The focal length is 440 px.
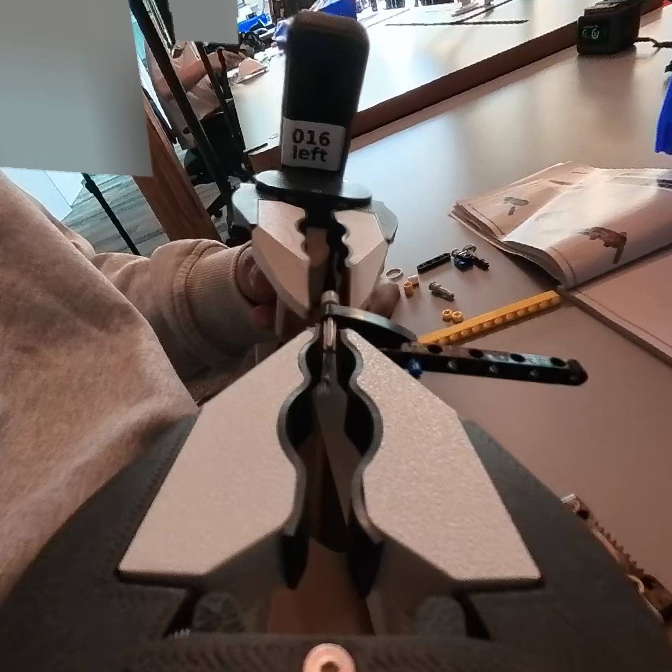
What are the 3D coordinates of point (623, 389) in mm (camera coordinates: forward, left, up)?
(238, -156, -31)

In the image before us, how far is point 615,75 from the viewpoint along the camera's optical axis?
606 mm

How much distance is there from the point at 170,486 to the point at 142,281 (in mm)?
317

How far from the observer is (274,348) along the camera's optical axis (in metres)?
0.355

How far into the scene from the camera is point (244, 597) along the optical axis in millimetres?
66

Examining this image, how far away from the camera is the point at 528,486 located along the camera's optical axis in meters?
0.077

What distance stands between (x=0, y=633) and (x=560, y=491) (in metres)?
0.216

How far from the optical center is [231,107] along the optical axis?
5.348ft

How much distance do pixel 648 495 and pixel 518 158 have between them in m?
0.417

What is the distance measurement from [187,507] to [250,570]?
1.6cm

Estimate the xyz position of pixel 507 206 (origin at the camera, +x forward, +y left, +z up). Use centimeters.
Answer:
(41.6, -15.7, 11.6)

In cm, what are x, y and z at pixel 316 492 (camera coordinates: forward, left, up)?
(24.9, 1.2, -9.3)

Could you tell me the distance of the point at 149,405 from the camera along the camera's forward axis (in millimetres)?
241

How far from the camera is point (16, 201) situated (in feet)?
0.854

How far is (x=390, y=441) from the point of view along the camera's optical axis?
3.41 inches

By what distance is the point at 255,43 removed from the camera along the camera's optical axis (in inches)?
93.74
